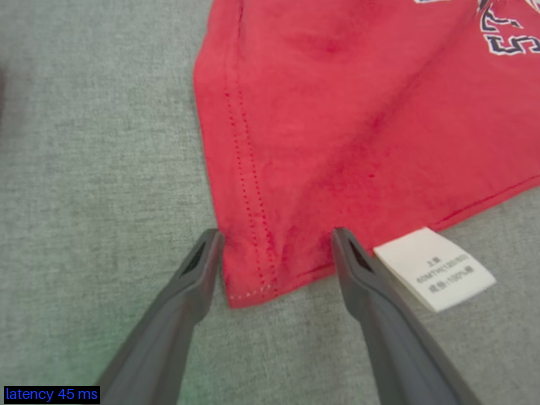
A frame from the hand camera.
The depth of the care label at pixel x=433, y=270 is 4 inches.
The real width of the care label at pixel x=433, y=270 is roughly 1 inch.
